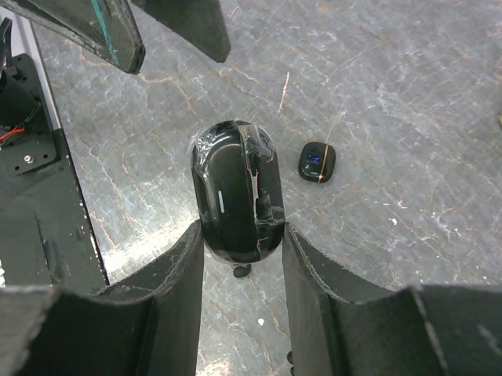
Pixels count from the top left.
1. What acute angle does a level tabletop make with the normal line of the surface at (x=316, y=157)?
approximately 85 deg
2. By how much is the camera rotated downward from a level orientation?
approximately 72 deg
